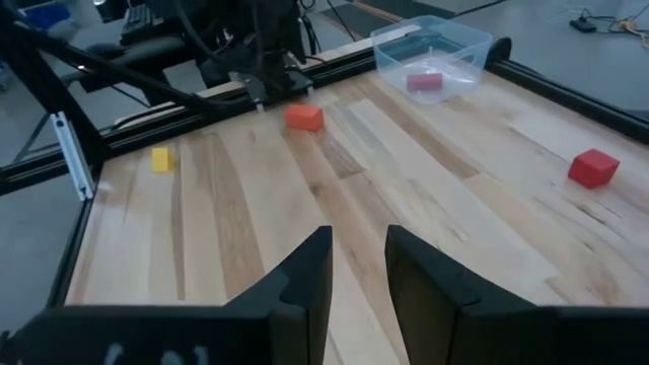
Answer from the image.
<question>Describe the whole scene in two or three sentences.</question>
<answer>A light wooden tabletop with a black frame along its edges holds a few small coloured blocks in yellow, orange and red. A clear plastic container with a reddish item in it sits near the far edge, and two dark gripper fingers reach in from the bottom. Dark equipment and cables are visible beyond the table on a grey floor.</answer>
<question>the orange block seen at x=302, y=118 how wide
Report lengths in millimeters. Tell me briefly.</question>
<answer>The width of the orange block seen at x=302, y=118 is 43mm.</answer>
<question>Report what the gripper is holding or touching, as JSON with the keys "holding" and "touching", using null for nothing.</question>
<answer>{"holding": null, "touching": null}</answer>
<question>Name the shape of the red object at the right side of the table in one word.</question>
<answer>Cube</answer>
